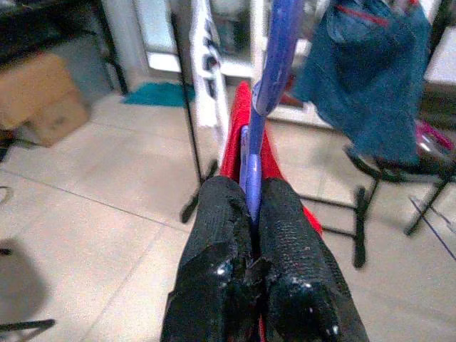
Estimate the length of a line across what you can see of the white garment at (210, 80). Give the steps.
Actual size ~ 8.0 cm
Opposite edges: (193, 82), (224, 79)
Apparent size = sqrt((224 - 193)**2 + (82 - 79)**2) = 31 px
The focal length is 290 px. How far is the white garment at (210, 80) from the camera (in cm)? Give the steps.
Distance from the camera = focal length * actual size / apparent size = 290 * 8.0 / 31 = 74.8 cm
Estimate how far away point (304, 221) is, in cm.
7.0
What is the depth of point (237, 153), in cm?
12.8
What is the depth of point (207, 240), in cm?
6.2
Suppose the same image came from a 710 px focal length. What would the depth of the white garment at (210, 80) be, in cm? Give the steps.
Distance from the camera = focal length * actual size / apparent size = 710 * 8.0 / 31 = 183.2 cm
